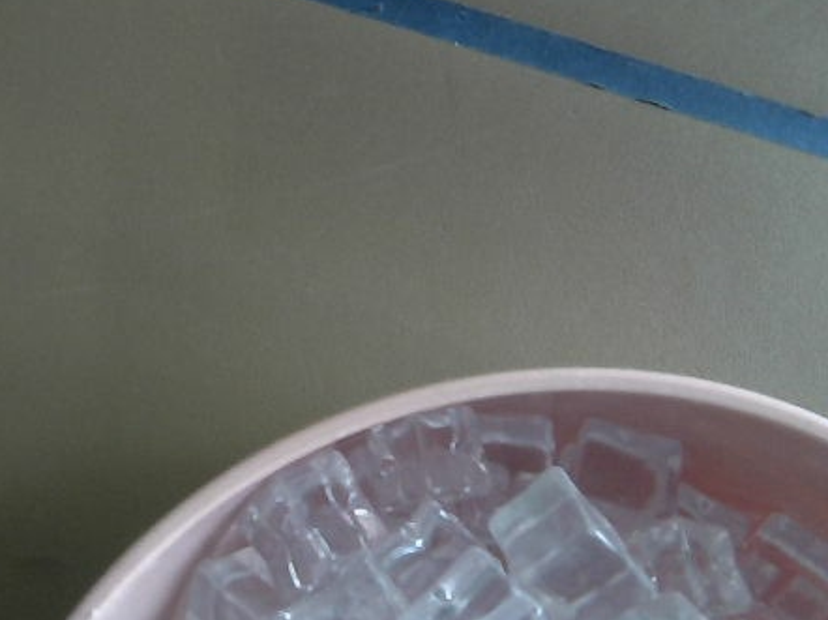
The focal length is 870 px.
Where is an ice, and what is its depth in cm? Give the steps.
Position in the image: (564, 551)
Endpoints: (519, 495), (613, 616)
Size in pixels = √((613 - 519)² + (616 - 495)²) = 153 px
Real size ≈ 2.9 cm
Depth = focal length × real size / size in pixels = 870 × 2.9 / 153 = 16.5 cm
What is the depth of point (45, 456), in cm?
23.8
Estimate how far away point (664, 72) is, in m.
0.230
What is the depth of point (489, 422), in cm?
19.2
